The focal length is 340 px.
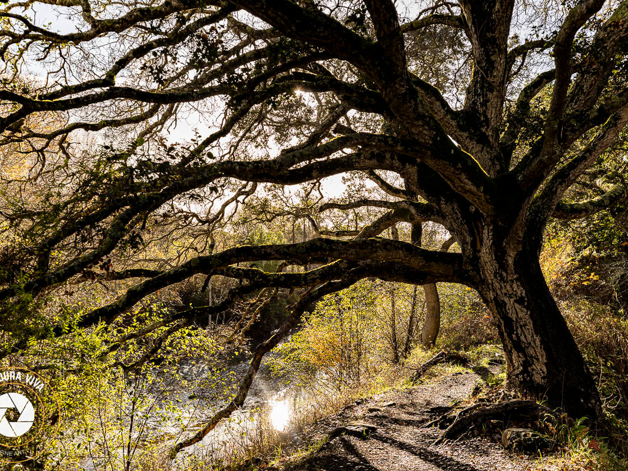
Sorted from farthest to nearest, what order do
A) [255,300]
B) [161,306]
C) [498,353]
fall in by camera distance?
[498,353]
[255,300]
[161,306]

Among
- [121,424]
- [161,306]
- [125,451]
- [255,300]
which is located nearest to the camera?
[121,424]

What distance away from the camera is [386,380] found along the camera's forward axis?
30.7 feet

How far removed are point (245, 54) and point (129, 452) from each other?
5075 mm

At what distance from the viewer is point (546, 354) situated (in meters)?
4.35

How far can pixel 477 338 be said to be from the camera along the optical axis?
12.5 meters

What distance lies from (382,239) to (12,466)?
13.9 feet

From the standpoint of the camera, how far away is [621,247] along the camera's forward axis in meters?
8.74

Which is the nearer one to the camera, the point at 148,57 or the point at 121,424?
the point at 121,424

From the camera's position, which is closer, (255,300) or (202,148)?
(202,148)

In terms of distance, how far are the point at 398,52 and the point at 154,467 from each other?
650cm

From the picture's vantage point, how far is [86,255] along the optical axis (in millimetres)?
2989

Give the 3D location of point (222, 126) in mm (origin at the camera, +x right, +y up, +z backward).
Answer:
(-1512, 1791, -5483)

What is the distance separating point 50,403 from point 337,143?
3484 millimetres

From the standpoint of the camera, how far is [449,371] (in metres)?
8.79

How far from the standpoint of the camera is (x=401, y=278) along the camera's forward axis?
497 centimetres

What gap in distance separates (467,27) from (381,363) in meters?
9.37

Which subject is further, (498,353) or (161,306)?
(498,353)

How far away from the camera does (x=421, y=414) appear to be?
599 centimetres

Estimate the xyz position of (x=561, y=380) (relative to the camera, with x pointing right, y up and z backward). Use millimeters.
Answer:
(3069, -1805, -4251)

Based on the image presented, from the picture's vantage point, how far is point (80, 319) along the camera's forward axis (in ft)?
11.0

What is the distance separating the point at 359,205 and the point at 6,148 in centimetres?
703

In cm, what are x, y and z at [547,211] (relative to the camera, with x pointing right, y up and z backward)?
(335, 35, -491)
